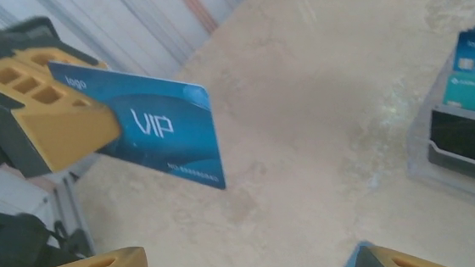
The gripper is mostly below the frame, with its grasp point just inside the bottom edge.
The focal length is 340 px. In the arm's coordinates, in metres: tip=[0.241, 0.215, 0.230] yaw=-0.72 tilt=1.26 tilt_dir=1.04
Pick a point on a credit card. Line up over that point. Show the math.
Credit card: at (155, 131)
Going straight down, the gripper lands: below the image
Gap right in the image ≈ -0.043 m
Gap up in the image ≈ 0.063 m
Image right, in the arm's axes = (cos(yaw), sin(yaw)) = (cos(-0.72), sin(-0.72)) = (0.752, -0.659)
Image up, in the arm's axes = (-sin(yaw), cos(yaw)) = (0.659, 0.752)
Move = gap right × image right + gap up × image up = -0.043 × (0.752, -0.659) + 0.063 × (0.659, 0.752) = (0.009, 0.076) m
Goal = tip + move = (0.241, 0.215) + (0.009, 0.076) = (0.250, 0.291) m
Length of the move = √(0.009² + 0.076²) = 0.077 m
Lined up to begin with (within 0.02 m)? 0.077 ≥ 0.02, so no
